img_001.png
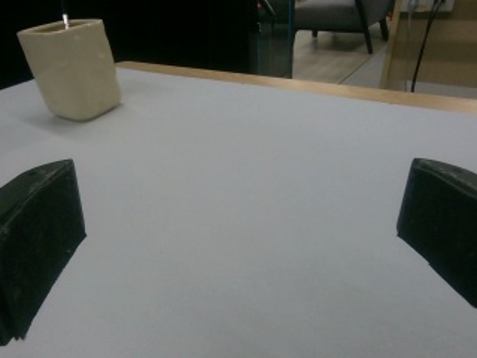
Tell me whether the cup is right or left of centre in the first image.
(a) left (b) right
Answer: a
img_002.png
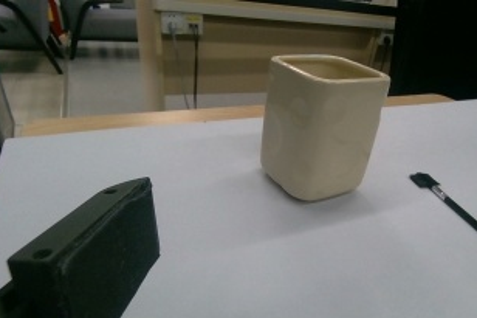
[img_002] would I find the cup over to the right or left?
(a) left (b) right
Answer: b
